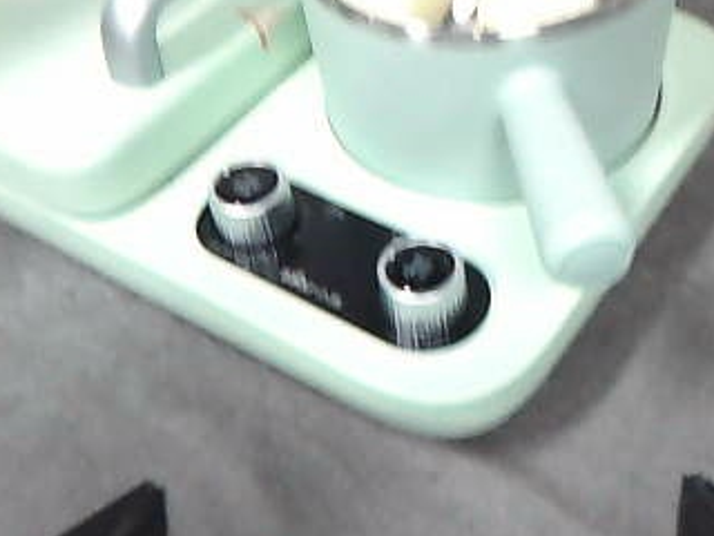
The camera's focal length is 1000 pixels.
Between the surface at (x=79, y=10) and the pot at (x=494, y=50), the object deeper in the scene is the surface at (x=79, y=10).
